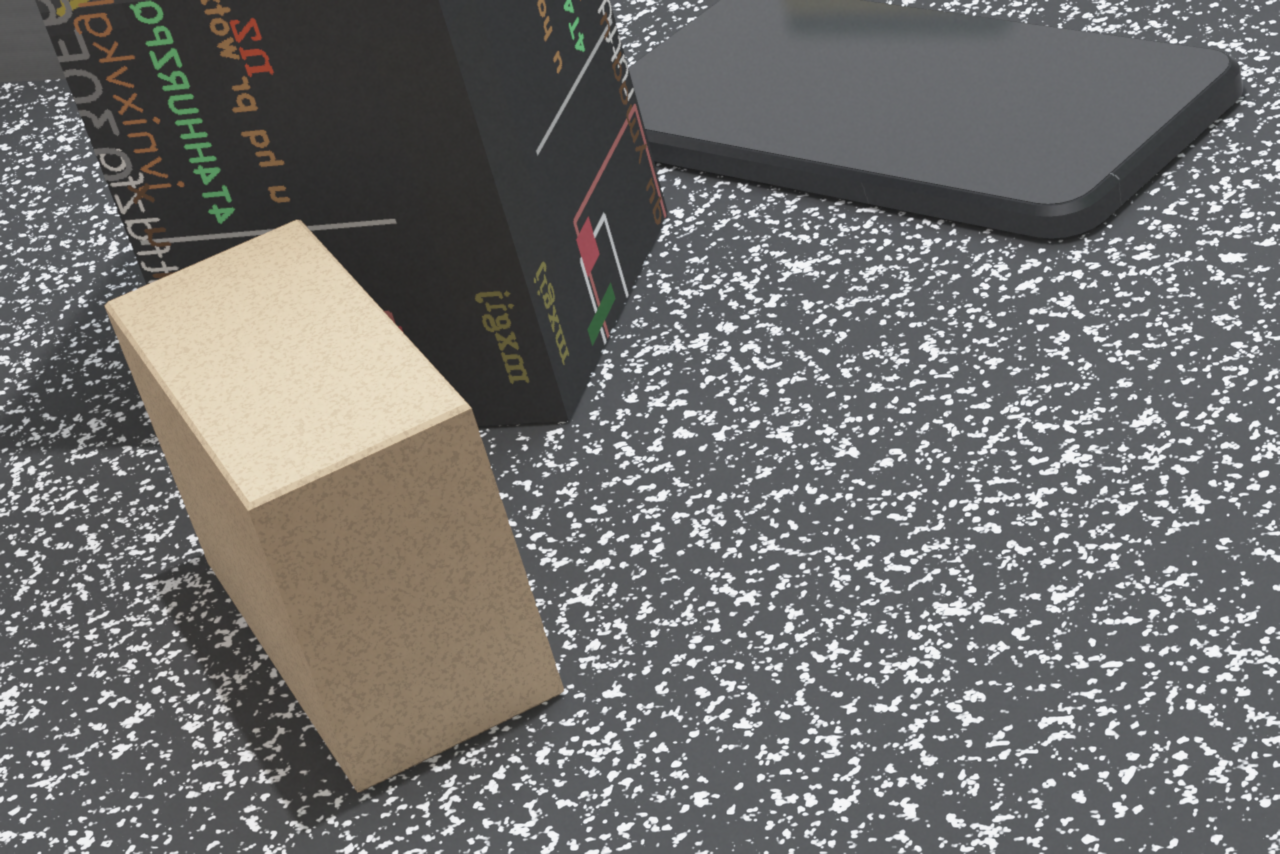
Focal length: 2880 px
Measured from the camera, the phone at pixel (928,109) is sixty-one centimetres away.
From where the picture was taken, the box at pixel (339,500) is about forty-five centimetres away.
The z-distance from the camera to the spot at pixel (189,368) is forty-nine centimetres.
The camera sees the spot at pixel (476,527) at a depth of forty-six centimetres.
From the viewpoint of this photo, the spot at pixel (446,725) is forty-eight centimetres away.
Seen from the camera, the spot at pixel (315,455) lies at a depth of forty-five centimetres.
